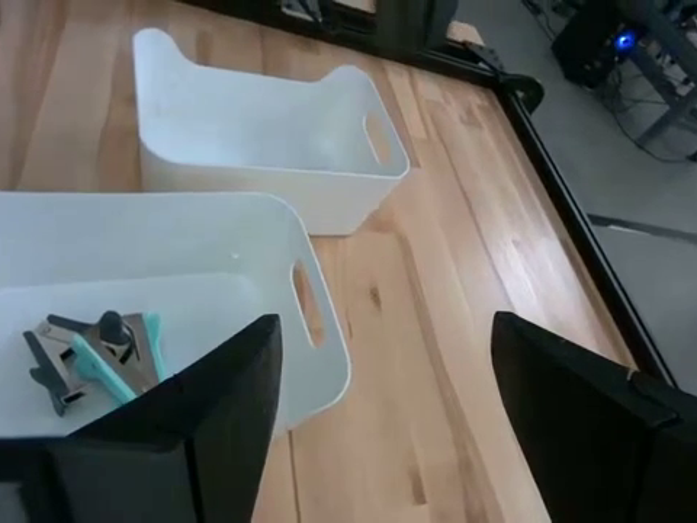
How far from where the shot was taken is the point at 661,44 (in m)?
2.911

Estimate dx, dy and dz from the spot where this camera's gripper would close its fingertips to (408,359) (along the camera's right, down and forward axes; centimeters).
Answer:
(3.5, 5.7, 25.4)

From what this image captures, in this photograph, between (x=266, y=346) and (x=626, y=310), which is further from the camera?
(x=626, y=310)

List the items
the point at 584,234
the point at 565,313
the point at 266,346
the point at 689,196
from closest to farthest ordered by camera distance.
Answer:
1. the point at 266,346
2. the point at 565,313
3. the point at 584,234
4. the point at 689,196

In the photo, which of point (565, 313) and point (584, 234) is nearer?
point (565, 313)

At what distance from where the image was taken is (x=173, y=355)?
29.2 centimetres

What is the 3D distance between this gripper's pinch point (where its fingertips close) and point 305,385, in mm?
182

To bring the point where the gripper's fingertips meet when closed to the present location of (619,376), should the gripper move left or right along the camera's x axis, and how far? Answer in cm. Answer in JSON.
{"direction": "right", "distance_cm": 3.1}

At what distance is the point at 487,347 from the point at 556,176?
0.291 m

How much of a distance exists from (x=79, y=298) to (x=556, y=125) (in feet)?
9.446

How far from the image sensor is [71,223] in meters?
0.253

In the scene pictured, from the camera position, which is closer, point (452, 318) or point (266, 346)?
point (266, 346)

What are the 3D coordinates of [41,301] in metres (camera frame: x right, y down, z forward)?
(-0.181, 0.024, 0.280)

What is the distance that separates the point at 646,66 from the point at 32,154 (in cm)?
373.2

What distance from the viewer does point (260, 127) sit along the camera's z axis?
1.417ft

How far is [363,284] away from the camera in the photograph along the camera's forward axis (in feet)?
1.273

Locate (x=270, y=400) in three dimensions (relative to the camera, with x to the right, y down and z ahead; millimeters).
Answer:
(-15, 27, 94)

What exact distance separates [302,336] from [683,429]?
0.805ft

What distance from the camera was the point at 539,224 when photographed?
535 mm

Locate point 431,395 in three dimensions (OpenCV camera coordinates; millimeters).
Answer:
(62, 100, 352)

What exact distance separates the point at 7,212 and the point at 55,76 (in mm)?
213

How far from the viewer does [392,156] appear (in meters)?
0.393

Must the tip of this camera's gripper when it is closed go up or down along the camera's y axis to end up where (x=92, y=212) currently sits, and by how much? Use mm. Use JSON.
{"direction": "up", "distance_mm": 44}

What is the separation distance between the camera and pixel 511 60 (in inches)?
117.55

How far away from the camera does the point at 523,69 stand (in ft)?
9.786

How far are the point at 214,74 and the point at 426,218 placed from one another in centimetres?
23.0

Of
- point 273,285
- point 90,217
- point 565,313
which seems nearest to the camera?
point 90,217
